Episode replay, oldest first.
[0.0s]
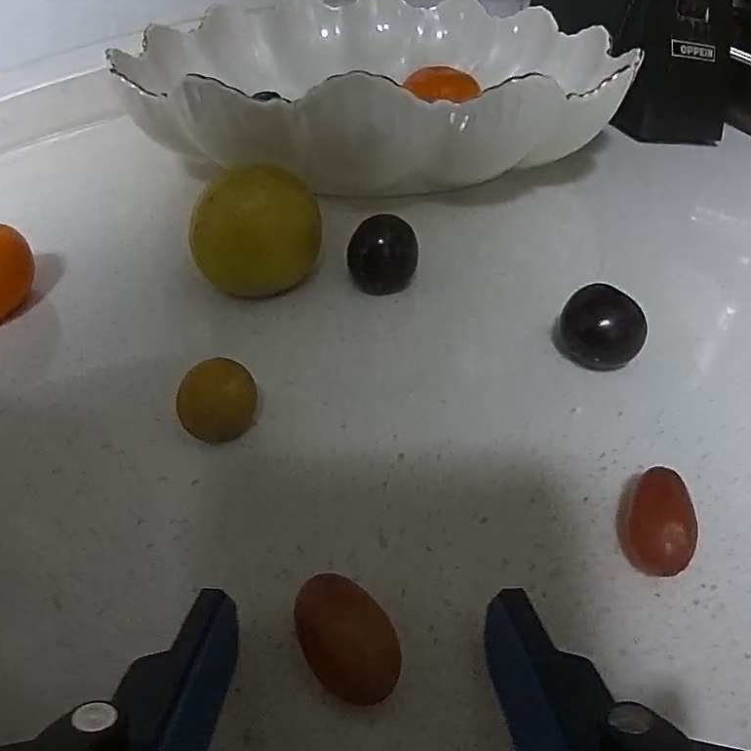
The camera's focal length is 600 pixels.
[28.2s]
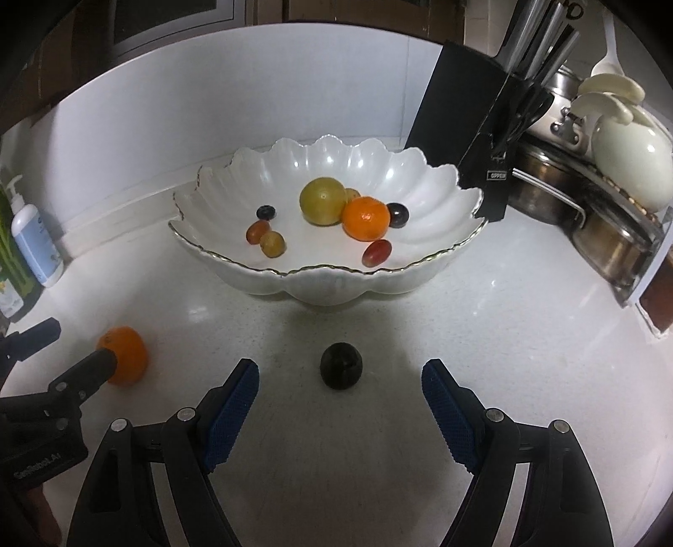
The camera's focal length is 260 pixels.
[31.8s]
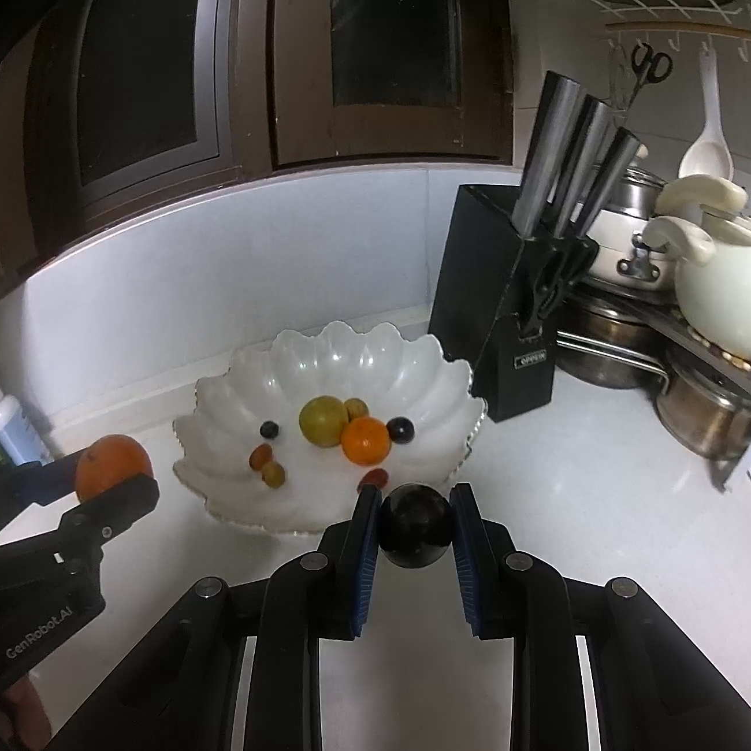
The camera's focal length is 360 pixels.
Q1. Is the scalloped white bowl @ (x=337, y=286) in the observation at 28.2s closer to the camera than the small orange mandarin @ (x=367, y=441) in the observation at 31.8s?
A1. yes

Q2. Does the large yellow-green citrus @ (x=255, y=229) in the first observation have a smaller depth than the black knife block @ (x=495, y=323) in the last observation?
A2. yes

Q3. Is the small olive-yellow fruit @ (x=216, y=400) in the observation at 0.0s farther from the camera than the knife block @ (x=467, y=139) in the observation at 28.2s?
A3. no

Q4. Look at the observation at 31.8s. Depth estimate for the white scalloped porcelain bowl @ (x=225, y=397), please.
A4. roughly 34.5 centimeters

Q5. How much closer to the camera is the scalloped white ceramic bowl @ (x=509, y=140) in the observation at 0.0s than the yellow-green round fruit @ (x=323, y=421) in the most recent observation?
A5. 10.8 centimeters

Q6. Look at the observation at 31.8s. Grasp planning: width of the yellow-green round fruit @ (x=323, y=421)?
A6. roughly 4.4 centimeters

